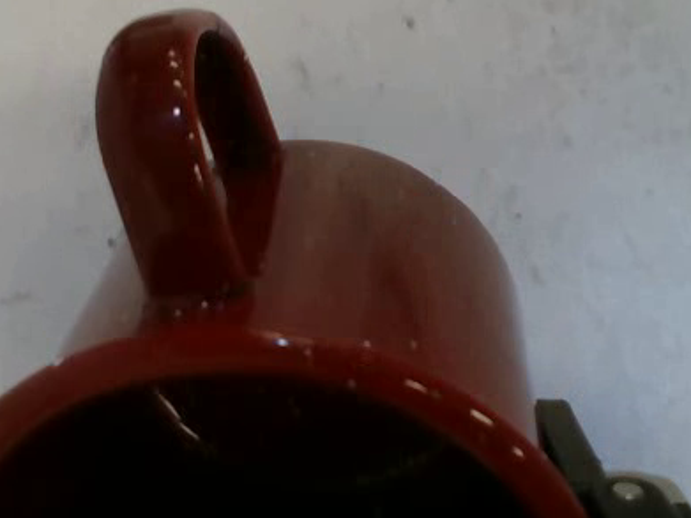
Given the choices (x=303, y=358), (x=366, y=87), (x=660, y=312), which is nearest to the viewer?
(x=303, y=358)

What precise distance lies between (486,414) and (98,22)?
0.21 m

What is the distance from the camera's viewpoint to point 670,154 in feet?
0.84

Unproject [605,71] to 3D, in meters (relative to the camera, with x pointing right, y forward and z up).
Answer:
(0.064, 0.266, 0.046)

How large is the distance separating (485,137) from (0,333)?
0.435ft

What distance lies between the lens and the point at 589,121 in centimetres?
26.3

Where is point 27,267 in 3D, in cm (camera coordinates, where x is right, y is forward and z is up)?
(-8.3, 27.7, -0.2)

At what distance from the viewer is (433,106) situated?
0.27 m

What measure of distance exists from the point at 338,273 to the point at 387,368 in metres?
0.02

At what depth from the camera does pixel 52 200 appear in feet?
0.92

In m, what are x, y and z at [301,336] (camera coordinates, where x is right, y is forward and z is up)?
(-0.005, 0.114, -0.008)

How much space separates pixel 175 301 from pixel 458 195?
15.0cm

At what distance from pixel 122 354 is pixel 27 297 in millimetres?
170

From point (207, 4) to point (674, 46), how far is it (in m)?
0.12

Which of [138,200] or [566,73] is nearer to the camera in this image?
[138,200]

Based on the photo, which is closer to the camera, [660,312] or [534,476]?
[534,476]

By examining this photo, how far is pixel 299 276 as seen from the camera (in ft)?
0.42

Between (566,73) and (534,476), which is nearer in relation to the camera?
(534,476)

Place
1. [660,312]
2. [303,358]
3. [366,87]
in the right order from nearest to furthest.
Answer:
[303,358], [660,312], [366,87]

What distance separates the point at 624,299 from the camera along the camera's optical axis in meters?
0.25

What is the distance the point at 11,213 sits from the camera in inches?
11.12

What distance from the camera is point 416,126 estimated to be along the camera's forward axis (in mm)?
270

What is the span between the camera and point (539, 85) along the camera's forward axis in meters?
0.27
